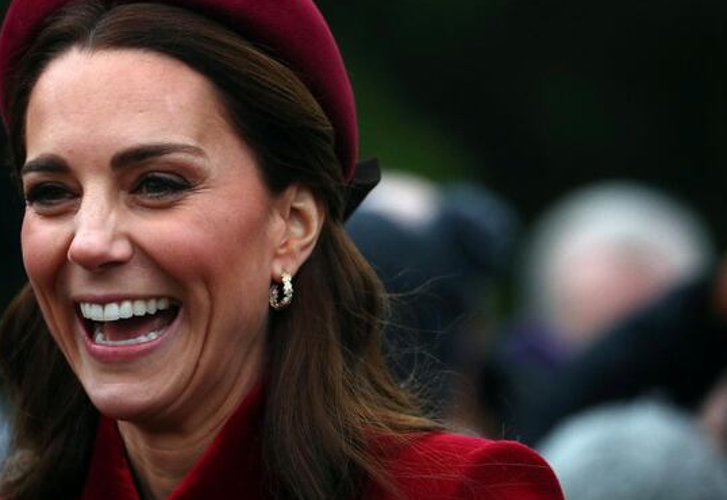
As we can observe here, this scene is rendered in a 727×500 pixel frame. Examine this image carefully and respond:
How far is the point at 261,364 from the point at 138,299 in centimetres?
43

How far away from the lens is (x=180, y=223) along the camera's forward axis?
641 centimetres

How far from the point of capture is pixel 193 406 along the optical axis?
6.67m

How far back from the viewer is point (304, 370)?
6.72m

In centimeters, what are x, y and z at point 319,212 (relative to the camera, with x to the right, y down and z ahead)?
(-7, -6, 682)

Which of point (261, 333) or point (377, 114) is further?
point (377, 114)

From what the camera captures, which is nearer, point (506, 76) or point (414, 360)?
point (414, 360)

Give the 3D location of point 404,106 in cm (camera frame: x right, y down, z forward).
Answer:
(20, -70, 2199)

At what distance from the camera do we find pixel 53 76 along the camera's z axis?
657 cm

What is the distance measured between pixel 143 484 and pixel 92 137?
720mm

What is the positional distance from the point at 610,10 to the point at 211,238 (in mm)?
17041

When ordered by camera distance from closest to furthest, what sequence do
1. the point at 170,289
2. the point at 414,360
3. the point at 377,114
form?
the point at 170,289, the point at 414,360, the point at 377,114

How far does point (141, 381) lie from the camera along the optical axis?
21.3ft

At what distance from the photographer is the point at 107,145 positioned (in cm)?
638

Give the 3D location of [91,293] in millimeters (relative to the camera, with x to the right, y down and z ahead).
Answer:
(-391, 63, 6461)

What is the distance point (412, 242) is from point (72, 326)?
3597mm

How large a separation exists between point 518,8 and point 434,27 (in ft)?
1.81

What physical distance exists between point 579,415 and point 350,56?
9.74 metres

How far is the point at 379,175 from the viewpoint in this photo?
727 cm

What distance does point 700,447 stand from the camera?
1059 cm

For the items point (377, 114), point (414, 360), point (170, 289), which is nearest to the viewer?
point (170, 289)

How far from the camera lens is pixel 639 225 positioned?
18.5 m
